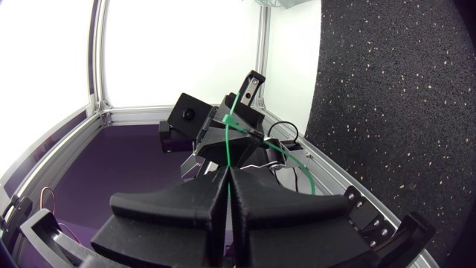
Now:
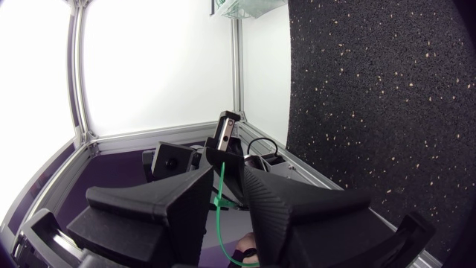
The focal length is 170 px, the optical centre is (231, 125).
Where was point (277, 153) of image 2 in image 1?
[295, 140]
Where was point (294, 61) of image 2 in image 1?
[322, 52]
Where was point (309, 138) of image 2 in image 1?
[330, 128]
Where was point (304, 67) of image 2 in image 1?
[332, 59]
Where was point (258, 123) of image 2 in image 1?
[278, 110]
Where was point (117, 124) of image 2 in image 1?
[134, 96]
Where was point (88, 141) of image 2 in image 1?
[101, 110]
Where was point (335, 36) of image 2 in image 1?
[365, 33]
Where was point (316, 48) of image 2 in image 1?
[345, 42]
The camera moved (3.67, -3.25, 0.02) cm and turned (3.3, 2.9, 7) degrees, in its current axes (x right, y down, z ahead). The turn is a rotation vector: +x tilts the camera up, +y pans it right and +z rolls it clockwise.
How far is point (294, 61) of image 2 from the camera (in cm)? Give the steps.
Same point in image 1: (322, 52)
Lens distortion: too large to triangulate
Depth ~ 39.6 cm
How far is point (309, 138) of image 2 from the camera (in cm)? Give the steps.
Same point in image 1: (330, 128)
Lens distortion: too large to triangulate
Depth ~ 38.9 cm
